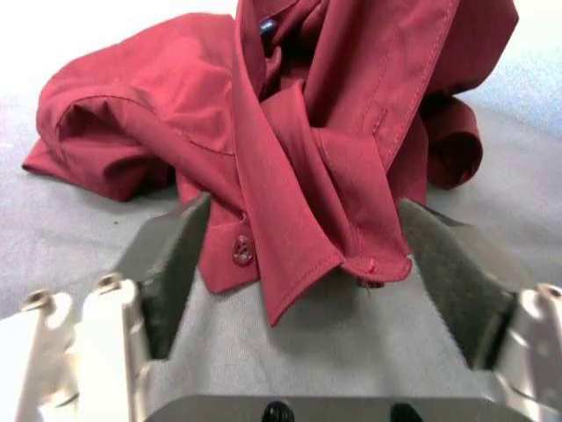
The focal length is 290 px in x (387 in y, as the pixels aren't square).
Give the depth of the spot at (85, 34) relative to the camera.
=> 44.0 centimeters.
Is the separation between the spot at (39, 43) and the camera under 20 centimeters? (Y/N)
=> N.
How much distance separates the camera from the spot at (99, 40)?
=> 44.7 centimeters.
